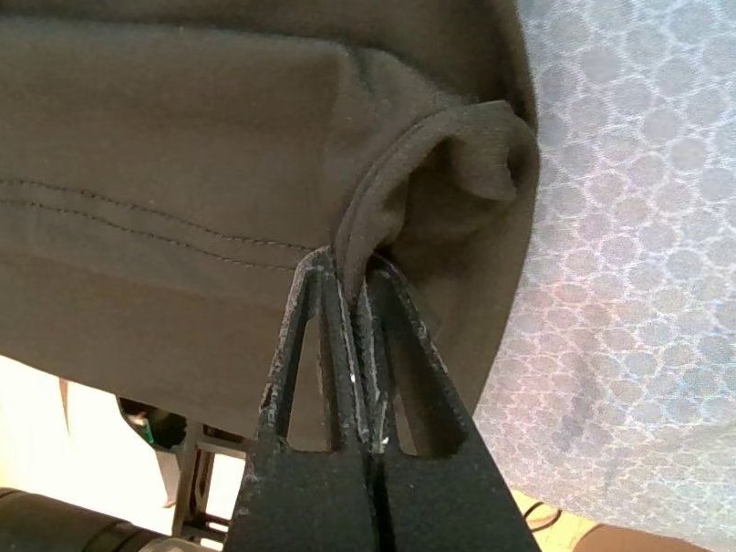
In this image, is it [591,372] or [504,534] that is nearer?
[504,534]

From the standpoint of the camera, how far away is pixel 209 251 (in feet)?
0.48

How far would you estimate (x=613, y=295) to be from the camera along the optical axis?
0.468 feet

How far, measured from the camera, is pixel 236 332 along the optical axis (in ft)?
0.58

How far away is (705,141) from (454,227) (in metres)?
0.05

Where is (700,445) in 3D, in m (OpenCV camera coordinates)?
(0.086, 0.044, 0.164)

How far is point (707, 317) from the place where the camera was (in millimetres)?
140

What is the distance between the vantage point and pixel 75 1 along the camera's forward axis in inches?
5.25

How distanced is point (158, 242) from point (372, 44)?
74mm

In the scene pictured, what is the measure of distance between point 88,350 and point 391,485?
0.17 metres

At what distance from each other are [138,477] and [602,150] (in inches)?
35.68

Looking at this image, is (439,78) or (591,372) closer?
(439,78)

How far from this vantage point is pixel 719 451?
165 millimetres

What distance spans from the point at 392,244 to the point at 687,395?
0.08 metres

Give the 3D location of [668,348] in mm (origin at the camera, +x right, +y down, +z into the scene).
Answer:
(69, 17, 147)

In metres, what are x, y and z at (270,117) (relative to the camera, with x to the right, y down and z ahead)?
(-0.022, -0.035, 0.128)

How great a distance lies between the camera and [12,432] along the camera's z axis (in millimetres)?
1391

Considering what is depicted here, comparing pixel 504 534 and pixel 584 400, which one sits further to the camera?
pixel 584 400

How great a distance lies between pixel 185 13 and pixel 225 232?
0.05 metres

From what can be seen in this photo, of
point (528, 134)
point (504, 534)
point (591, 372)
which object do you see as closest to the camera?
point (504, 534)

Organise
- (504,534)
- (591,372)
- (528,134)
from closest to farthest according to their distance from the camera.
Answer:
(504,534) → (528,134) → (591,372)

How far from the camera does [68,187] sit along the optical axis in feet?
0.50

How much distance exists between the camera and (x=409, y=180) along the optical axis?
0.406 ft
